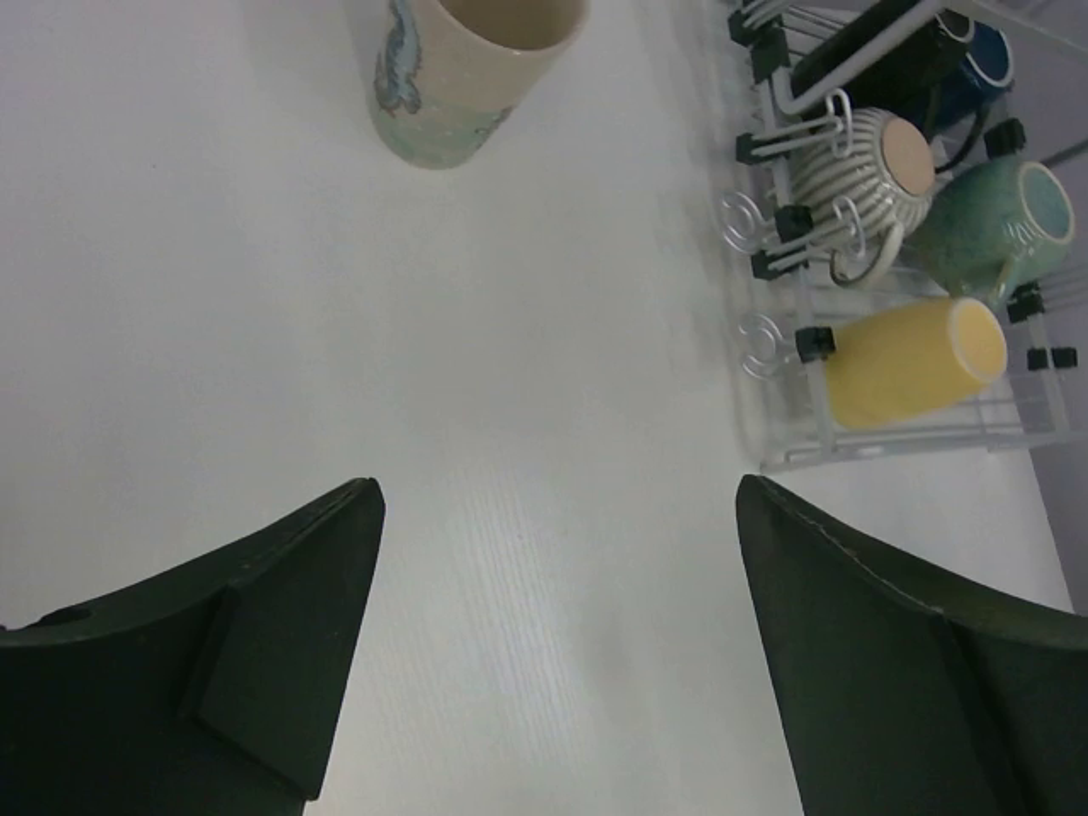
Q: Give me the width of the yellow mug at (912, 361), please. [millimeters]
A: 72
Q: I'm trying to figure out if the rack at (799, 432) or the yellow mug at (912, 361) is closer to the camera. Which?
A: yellow mug
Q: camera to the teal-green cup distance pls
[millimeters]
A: 518
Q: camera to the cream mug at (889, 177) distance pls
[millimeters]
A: 455
